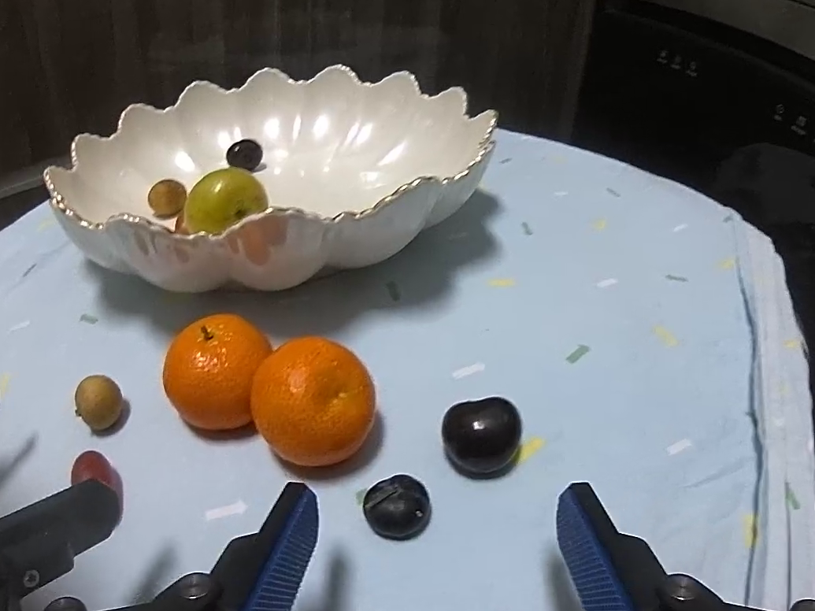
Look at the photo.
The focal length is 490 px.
Quick one: is the small dark round fruit seen at 479,430 under 60 millimeters wide? Answer in JSON. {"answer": true}
If I'm looking through this camera, how far away is the small tan fruit seen at 99,401? In mm, please. Answer in JSON. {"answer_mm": 160}
Which has the larger depth value, the dark cherry seen at 243,153 or the small dark round fruit seen at 479,430? Answer in JSON. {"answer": "dark cherry"}
What distance separates the white scalloped bowl seen at 361,167 from the camera? In mm, please. Answer in JSON. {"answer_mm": 340}
